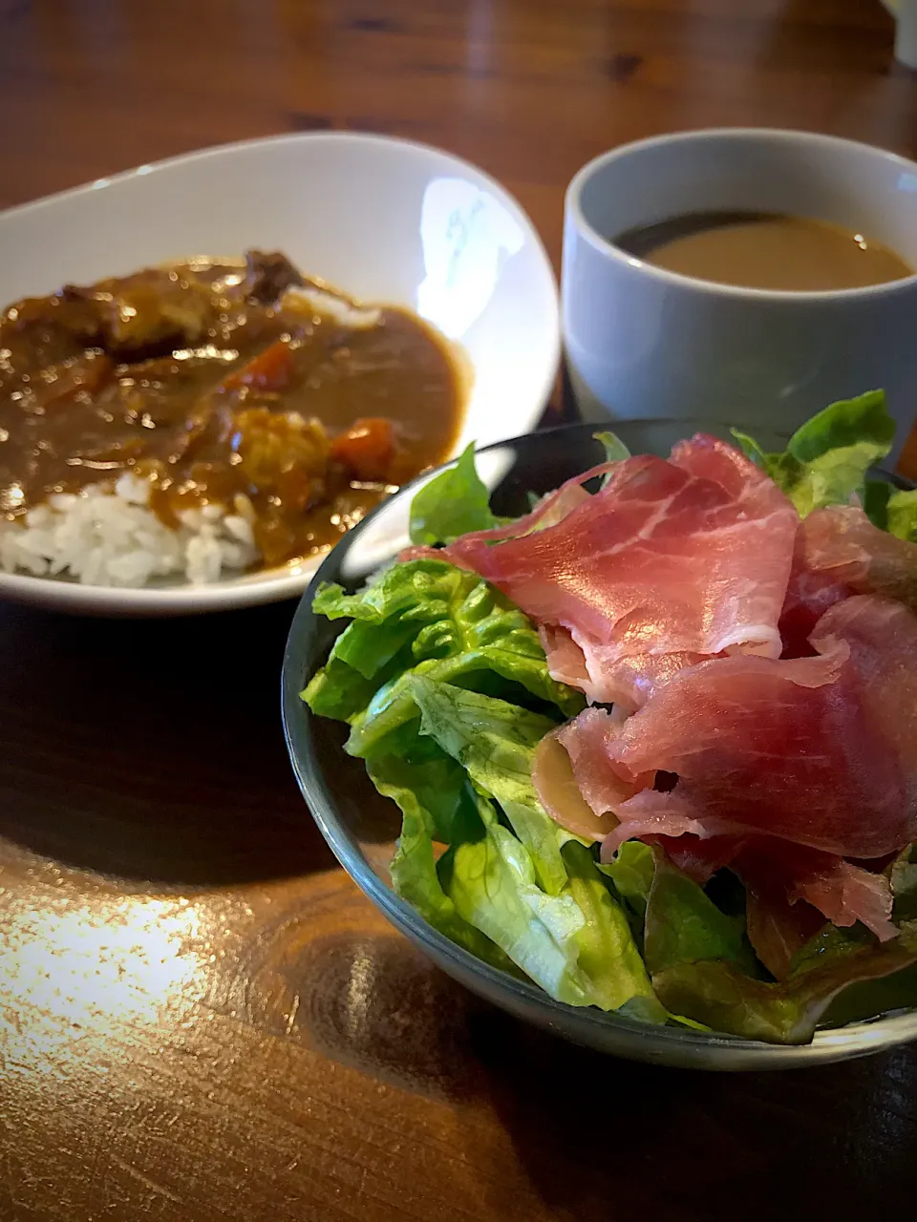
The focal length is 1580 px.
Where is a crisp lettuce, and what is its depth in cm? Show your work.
Pixel: (426, 645)
Opposite edges: (315, 675), (536, 638)
Size in the image = √((536 - 315)² + (675 - 638)²) = 224 px
Actual size ≈ 4.6 cm
Distance from the camera = focal length × actual size / size in the image = 1580 × 4.6 / 224 = 32.4 cm
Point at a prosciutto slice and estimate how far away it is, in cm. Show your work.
Pixel: (650, 565)
Opposite edges: (444, 558), (794, 537)
Size in the image = √((794 - 444)² + (558 - 537)²) = 351 px
Actual size ≈ 7.1 cm
Distance from the camera = focal length × actual size / size in the image = 1580 × 7.1 / 351 = 32.0 cm
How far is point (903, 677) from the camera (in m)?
0.299
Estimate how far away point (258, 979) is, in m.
0.330
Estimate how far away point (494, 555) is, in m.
0.327
